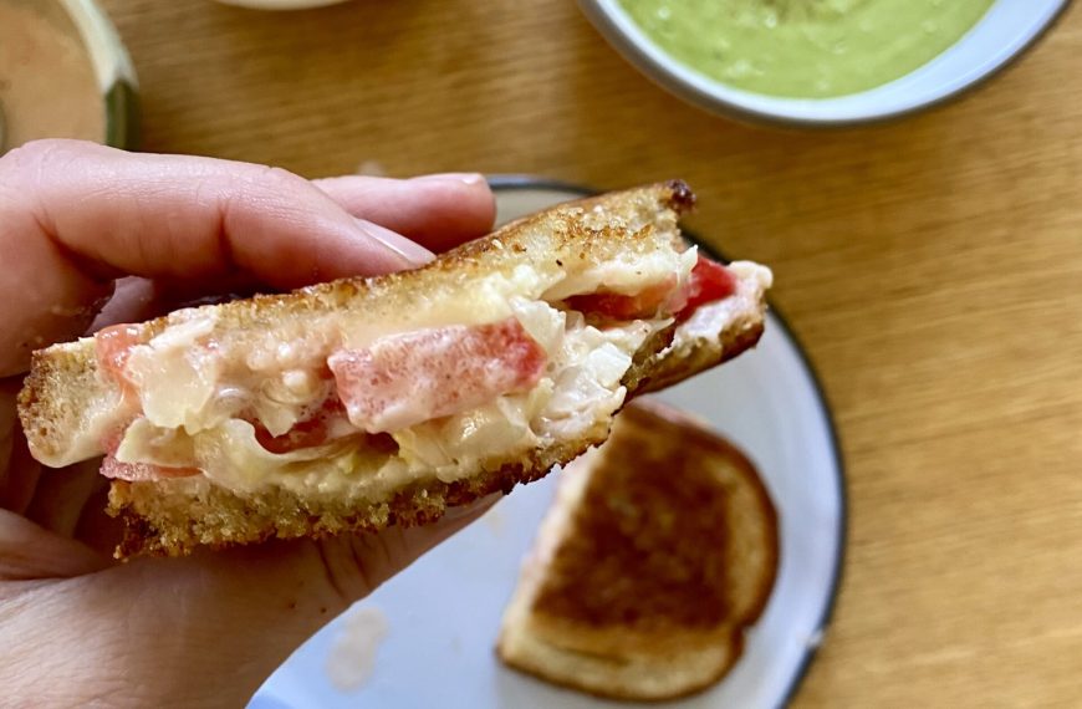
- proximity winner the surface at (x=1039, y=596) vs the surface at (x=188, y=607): The surface at (x=188, y=607).
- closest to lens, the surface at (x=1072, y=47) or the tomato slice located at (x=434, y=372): The tomato slice located at (x=434, y=372).
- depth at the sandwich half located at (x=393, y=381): 9 in.
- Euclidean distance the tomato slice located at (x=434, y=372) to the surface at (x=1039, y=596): 7 in.
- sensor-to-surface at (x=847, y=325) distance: 13 in.
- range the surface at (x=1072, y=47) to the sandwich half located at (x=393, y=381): 7 in.
